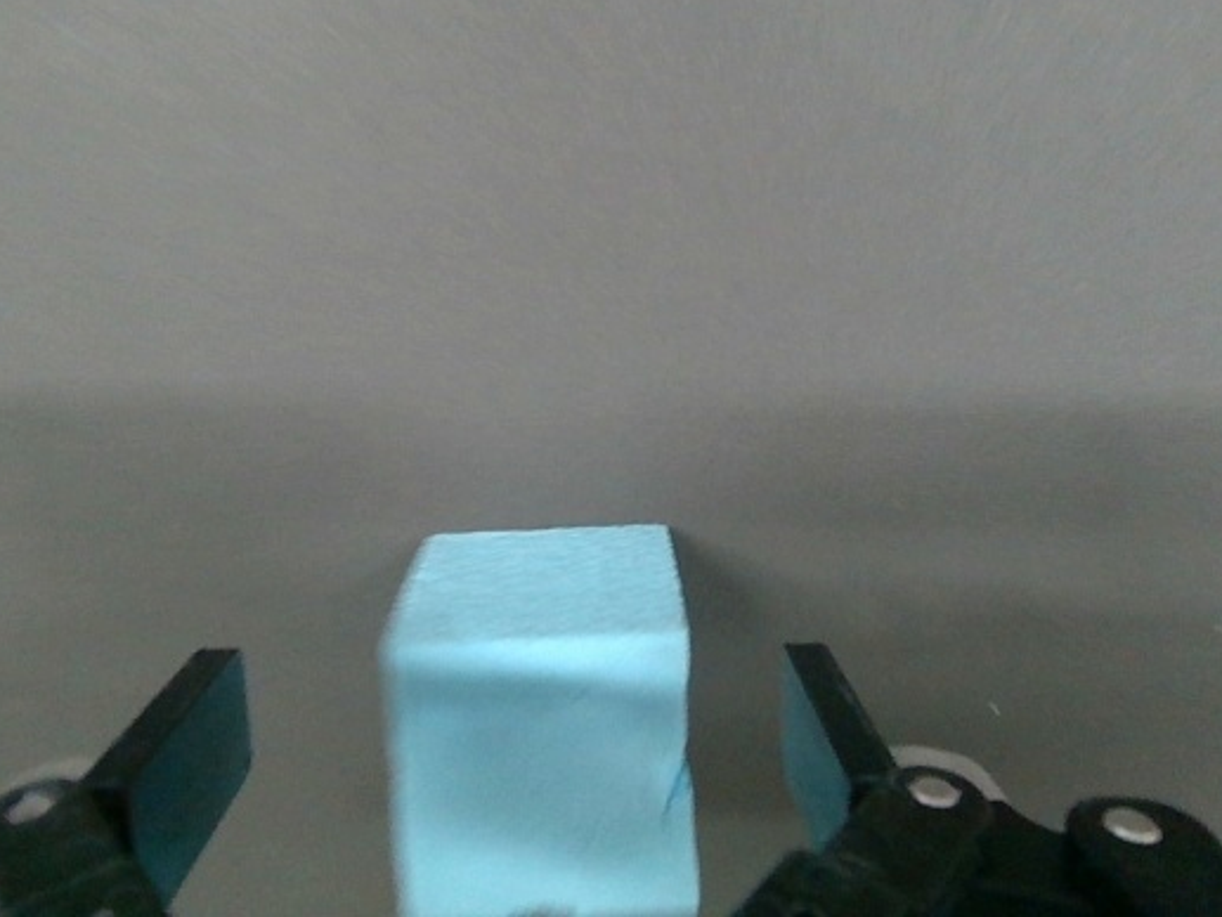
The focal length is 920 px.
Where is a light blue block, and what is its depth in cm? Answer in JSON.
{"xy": [537, 719], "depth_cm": 17.2}
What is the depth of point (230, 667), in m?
0.15
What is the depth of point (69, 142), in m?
0.22
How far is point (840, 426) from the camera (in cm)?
21.7
